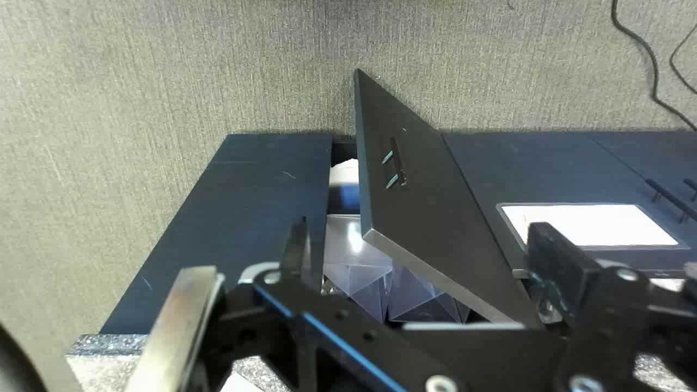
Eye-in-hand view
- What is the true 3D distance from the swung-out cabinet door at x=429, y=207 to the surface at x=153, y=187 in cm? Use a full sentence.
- Between the swung-out cabinet door at x=429, y=207 and the surface at x=153, y=187, the distance is 105.3cm.
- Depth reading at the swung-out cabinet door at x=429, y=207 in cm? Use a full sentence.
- Measured from the camera, the swung-out cabinet door at x=429, y=207 is 58.7cm away.
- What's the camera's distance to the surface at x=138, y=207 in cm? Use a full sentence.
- The surface at x=138, y=207 is at a depth of 135.4cm.
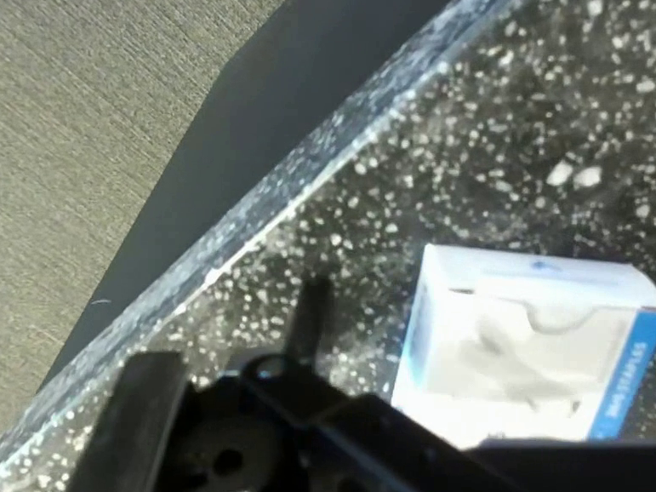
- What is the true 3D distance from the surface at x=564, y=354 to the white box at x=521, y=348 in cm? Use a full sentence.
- Between the surface at x=564, y=354 and the white box at x=521, y=348, the distance is 1.0cm.
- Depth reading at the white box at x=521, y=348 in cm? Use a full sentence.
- Measured from the camera, the white box at x=521, y=348 is 13.6cm away.
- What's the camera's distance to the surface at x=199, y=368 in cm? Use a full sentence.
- The surface at x=199, y=368 is at a depth of 16.8cm.
